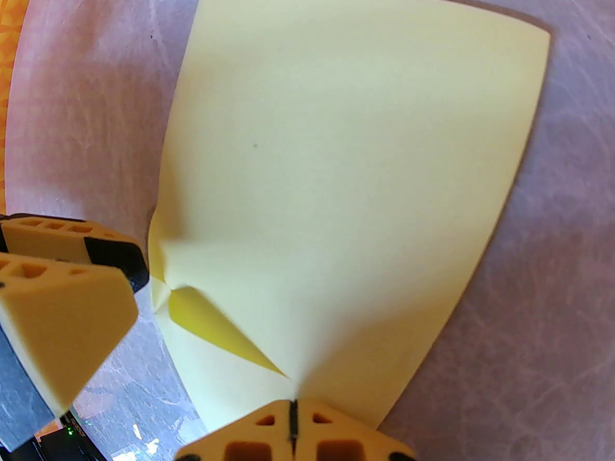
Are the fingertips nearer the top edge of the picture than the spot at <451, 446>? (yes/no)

Yes

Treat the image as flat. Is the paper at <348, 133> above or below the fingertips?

Above

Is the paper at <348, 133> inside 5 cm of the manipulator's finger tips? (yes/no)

No

